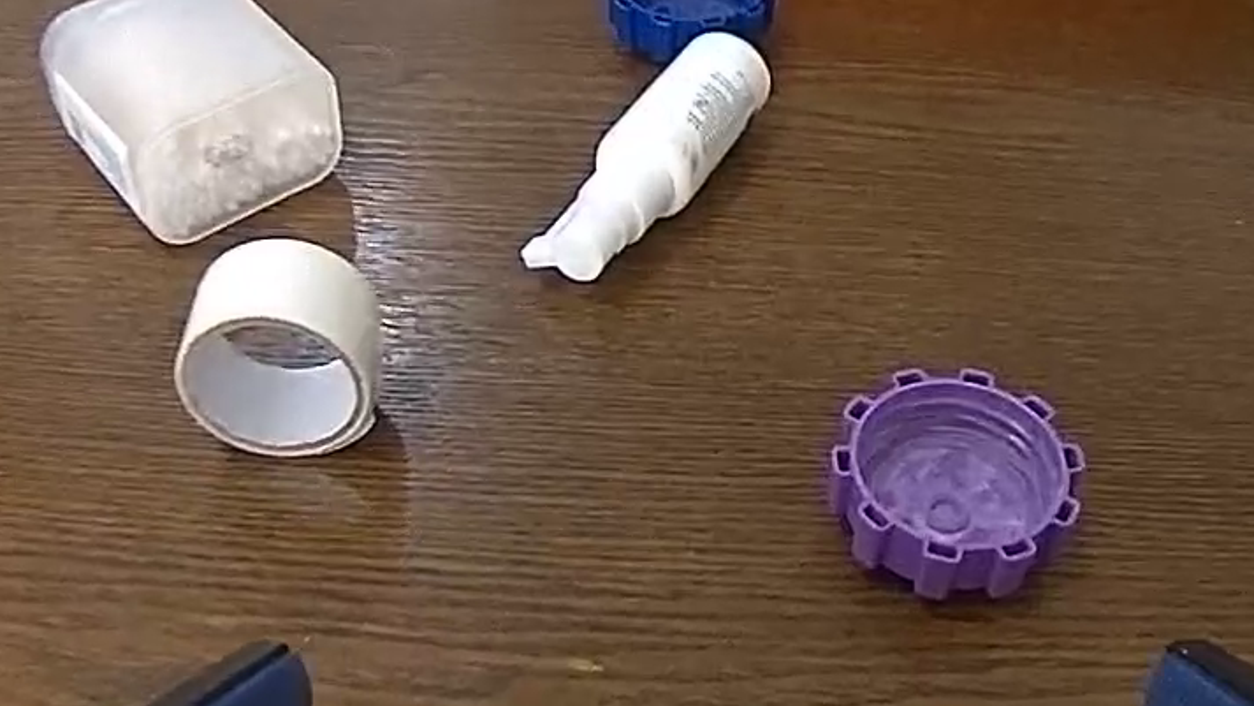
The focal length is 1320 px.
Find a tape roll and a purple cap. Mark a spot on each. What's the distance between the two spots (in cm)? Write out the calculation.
Tape roll: pixel (275, 367), depth ~ 29.1 cm
Purple cap: pixel (948, 478), depth ~ 28.5 cm
Difference in the image plane ~ 15.5 cm
Depth difference = 29.1 - 28.5 = 0.6 cm
Straight-line distance = sqrt(difference in the image plane**2 + depth difference**2) = sqrt(15.5**2 + 0.6**2) = 15.5 cm
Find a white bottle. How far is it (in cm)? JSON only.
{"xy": [665, 143], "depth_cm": 34.8}
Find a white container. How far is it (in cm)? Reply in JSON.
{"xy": [196, 104], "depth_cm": 33.5}
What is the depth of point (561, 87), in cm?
41.3
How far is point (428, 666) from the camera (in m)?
0.26
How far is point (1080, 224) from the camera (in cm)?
37.6
